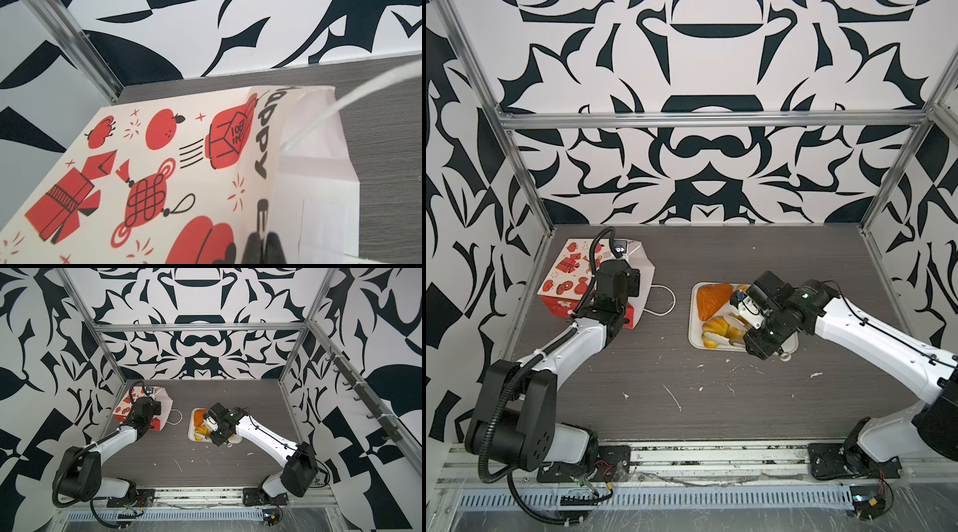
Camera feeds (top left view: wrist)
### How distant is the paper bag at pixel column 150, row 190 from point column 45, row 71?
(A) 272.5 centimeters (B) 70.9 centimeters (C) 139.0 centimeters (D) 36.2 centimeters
D

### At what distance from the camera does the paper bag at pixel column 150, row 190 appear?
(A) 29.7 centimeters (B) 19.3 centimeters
B

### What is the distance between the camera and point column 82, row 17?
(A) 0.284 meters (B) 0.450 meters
B

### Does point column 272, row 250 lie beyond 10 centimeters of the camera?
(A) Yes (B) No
B

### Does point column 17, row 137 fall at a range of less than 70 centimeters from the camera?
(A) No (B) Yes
B

